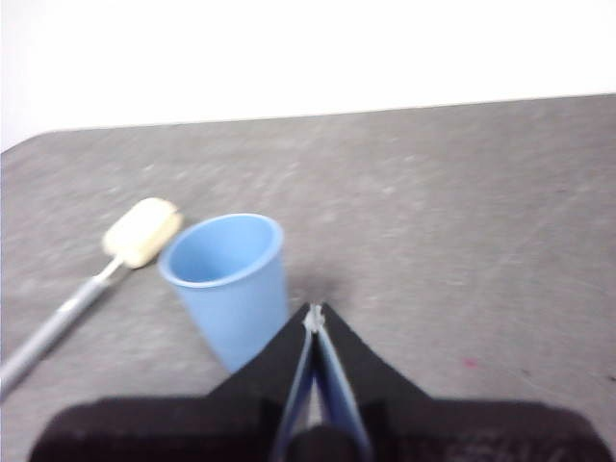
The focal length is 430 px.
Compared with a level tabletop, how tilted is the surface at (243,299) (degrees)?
85

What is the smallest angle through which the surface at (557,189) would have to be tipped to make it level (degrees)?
0

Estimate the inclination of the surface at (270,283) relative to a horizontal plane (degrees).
86

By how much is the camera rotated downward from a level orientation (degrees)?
34

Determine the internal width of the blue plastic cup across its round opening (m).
0.08

